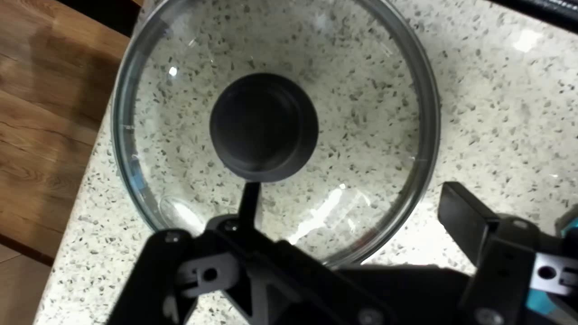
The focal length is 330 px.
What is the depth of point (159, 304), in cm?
8.1
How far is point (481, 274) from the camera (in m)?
0.084
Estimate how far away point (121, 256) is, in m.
0.221
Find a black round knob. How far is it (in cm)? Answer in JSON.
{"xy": [263, 127], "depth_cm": 15.1}
